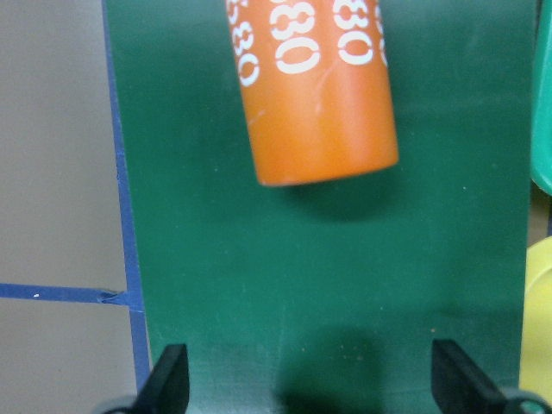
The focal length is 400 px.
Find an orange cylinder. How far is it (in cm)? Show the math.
Location: (311, 62)
Opposite edges: (241, 94), (387, 76)
Apparent size = √((387 - 241)² + (94 - 76)²) = 147 px
True size ≈ 4.1 cm
Distance from the camera = focal length × true size / apparent size = 400 × 4.1 / 147 = 11.2 cm
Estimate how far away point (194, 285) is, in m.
0.16
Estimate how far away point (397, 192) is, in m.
0.15
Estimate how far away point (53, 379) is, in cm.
26.7
